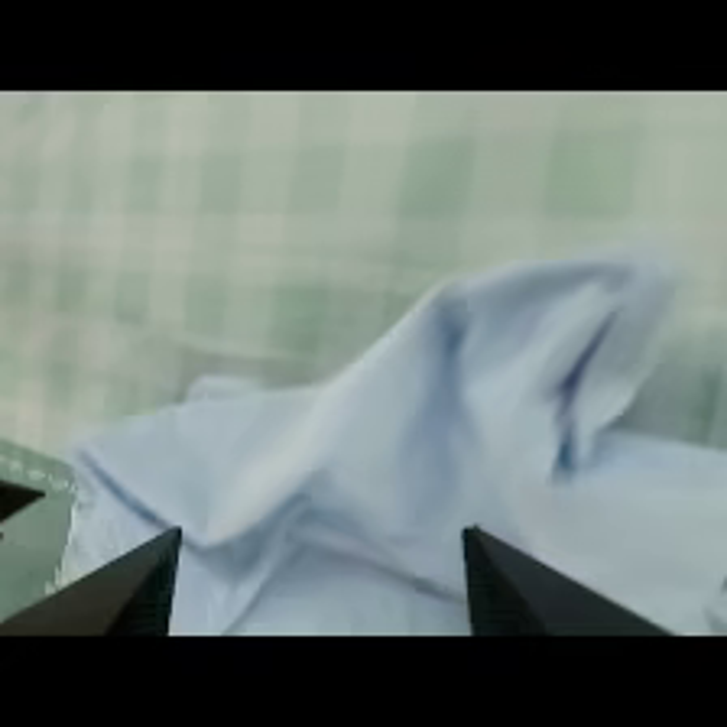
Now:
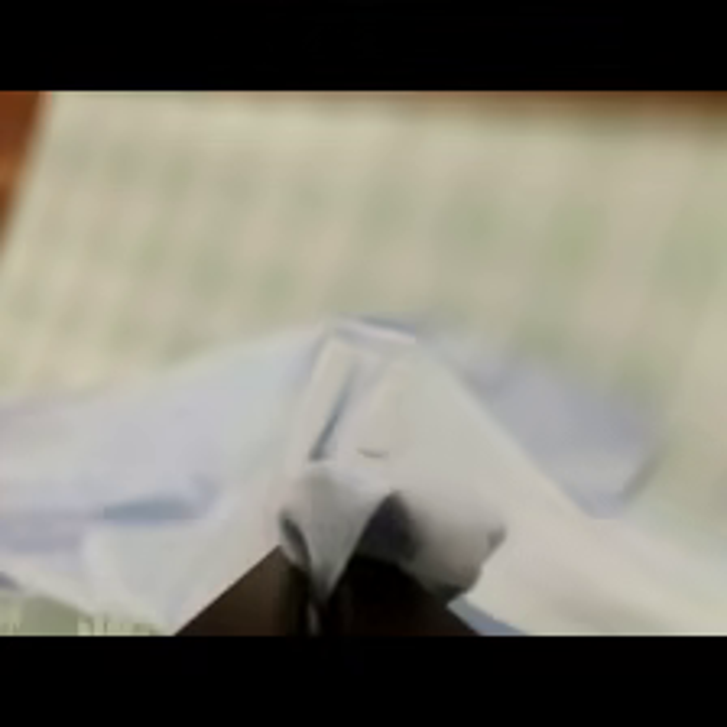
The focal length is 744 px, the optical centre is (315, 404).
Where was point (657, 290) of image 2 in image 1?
out of view
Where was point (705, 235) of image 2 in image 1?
out of view
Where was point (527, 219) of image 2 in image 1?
out of view
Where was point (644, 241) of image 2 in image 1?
out of view
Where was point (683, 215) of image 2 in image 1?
out of view
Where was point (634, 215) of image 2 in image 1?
out of view
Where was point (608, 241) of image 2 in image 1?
out of view
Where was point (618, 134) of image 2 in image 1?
out of view
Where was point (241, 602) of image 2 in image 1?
on the gripper
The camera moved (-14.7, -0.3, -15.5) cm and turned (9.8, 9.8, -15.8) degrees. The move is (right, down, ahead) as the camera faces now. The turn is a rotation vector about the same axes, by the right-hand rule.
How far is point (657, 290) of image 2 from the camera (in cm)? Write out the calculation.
In image 1: out of view, so can't triangulate
Depth by eye ≈ 50.3 cm
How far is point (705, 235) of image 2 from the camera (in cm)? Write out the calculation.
In image 1: out of view, so can't triangulate
Depth by eye ≈ 49.7 cm
